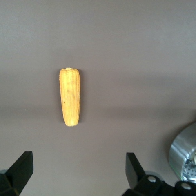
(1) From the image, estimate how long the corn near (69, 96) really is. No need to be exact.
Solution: 15 cm
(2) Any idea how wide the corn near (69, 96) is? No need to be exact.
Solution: 5 cm
